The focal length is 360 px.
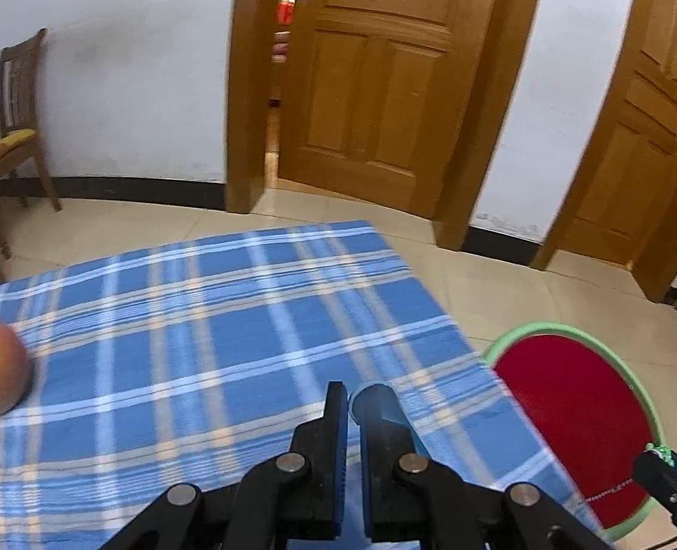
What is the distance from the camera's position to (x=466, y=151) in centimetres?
121.8

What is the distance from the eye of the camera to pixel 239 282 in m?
0.317

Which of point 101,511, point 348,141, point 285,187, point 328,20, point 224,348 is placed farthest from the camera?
point 285,187

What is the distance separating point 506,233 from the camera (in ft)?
4.432

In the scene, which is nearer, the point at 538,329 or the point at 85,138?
the point at 538,329

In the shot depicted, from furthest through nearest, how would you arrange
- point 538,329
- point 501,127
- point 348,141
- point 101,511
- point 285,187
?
point 285,187 → point 348,141 → point 501,127 → point 538,329 → point 101,511

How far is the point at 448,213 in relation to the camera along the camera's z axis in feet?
4.419

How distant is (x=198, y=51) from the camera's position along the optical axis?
1023mm

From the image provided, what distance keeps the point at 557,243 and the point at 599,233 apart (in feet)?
1.561

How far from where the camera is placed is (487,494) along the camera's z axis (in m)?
0.063

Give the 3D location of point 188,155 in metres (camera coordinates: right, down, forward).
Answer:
(-0.613, -0.495, 1.307)

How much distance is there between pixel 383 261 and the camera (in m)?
0.373

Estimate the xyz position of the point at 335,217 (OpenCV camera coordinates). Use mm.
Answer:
(-14, -242, 1495)

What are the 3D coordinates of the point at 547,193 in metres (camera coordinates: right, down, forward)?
(0.819, -0.340, 1.206)

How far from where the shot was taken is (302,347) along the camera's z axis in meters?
0.270

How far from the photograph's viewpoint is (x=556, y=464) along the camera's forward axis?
8.02 inches

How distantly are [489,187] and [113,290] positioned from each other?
127.7 centimetres

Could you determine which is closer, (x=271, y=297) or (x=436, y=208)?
(x=271, y=297)

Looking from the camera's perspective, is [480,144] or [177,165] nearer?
[480,144]

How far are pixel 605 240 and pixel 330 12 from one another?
5.763 ft

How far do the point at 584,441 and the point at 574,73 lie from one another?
3.894 ft

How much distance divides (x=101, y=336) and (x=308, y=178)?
150.1cm

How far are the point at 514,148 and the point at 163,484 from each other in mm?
1343
